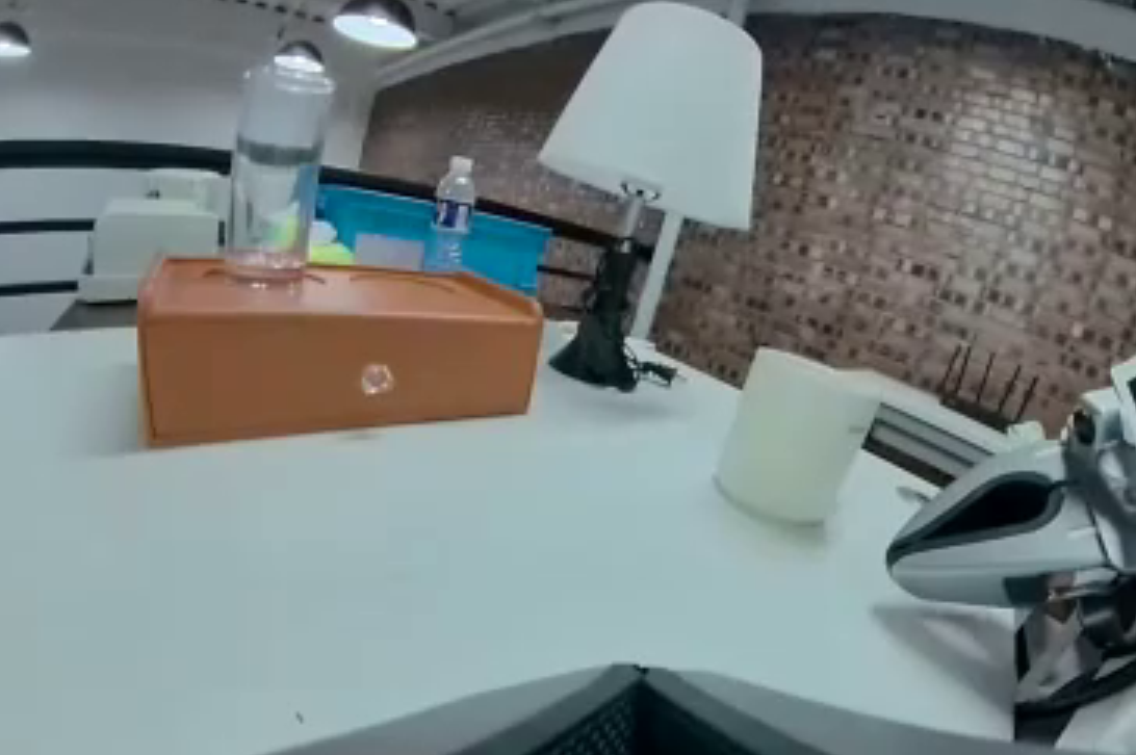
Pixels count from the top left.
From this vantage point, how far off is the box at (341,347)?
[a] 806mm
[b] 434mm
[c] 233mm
c
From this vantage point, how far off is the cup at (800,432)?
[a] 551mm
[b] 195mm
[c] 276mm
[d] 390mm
c
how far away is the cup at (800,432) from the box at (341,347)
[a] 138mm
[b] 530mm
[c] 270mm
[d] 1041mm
c
